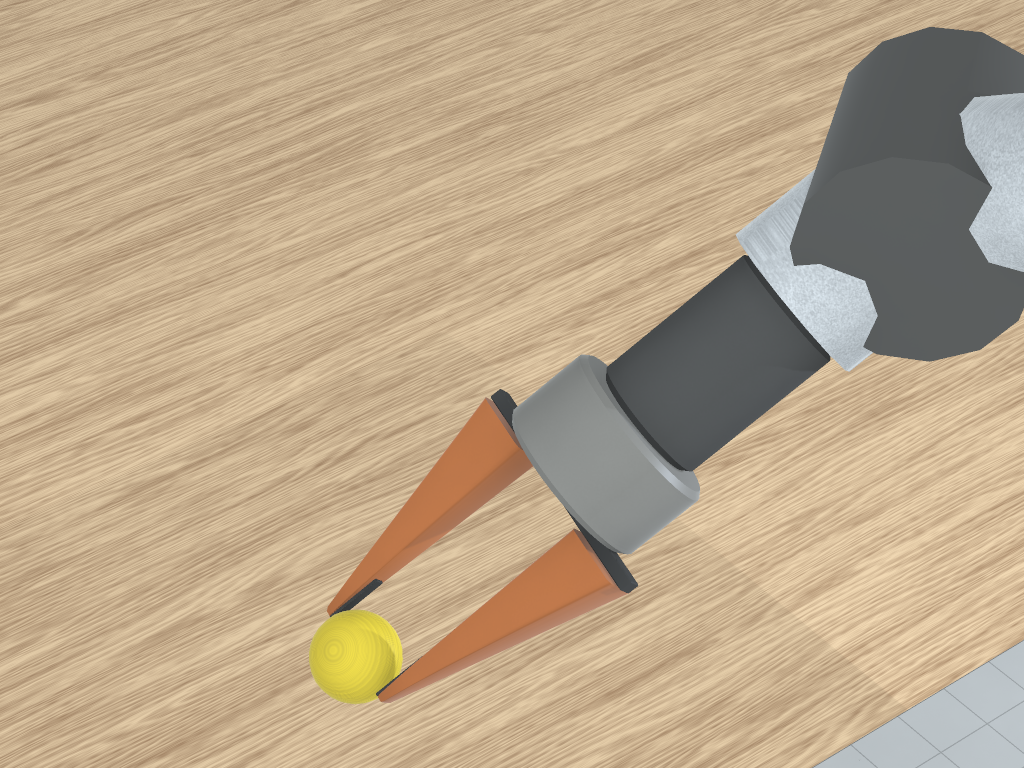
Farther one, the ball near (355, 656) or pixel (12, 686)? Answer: Pixel (12, 686)
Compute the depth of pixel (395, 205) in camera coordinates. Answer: 129.7in
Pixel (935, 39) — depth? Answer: 34.8in
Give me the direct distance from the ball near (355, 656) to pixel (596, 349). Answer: 82.1in
